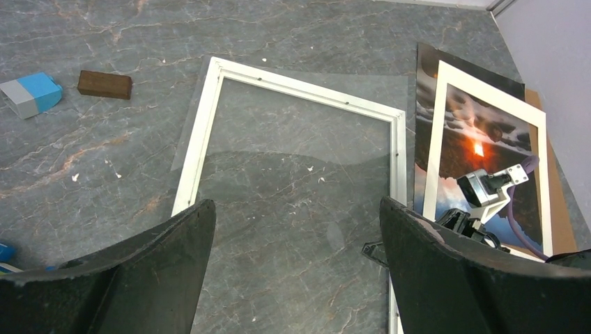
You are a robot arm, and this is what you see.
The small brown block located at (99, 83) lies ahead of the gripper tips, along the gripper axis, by 26 cm.
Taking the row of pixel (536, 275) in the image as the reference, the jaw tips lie above it.
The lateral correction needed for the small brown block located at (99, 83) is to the left.
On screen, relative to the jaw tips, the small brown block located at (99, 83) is higher.
